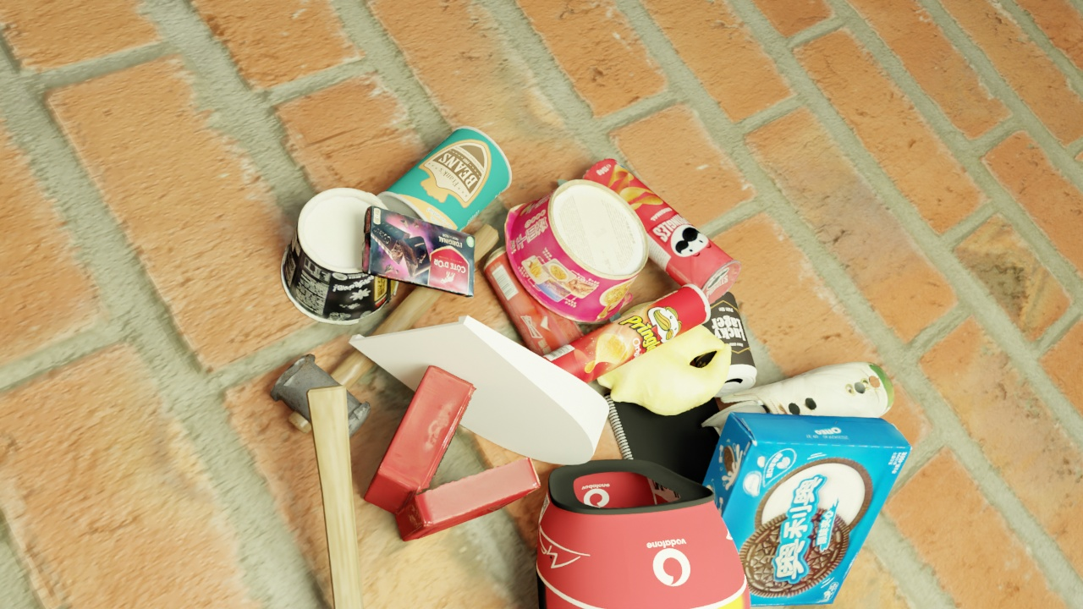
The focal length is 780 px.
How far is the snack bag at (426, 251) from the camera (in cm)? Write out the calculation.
Edges: (364, 238), (474, 266)
Real span across the view ≈ 12.4 cm
Span in the image = √((474 - 364)² + (266 - 238)²) = 114 px
Distance = focal length · real span / span in the image = 780 · 12.4 / 114 = 84.8 cm
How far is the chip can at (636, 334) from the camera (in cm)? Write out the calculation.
Edges: (563, 370), (706, 296)
Real span across the view ≈ 18.6 cm
Span in the image = √((706 - 563)² + (370 - 296)²) = 161 px
Distance = focal length · real span / span in the image = 780 · 18.6 / 161 = 90.1 cm
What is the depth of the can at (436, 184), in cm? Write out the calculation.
Edges: (398, 212), (489, 137)
Real span across the view ≈ 14.5 cm
Span in the image = √((489 - 398)² + (212 - 137)²) = 118 px
Distance = focal length · real span / span in the image = 780 · 14.5 / 118 = 95.8 cm
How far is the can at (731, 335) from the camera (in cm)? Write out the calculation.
Edges: (722, 296), (738, 391)
Real span across the view ≈ 12.5 cm
Span in the image = √((738 - 722)² + (391 - 296)²) = 96 px
Distance = focal length · real span / span in the image = 780 · 12.5 / 96 = 101.6 cm
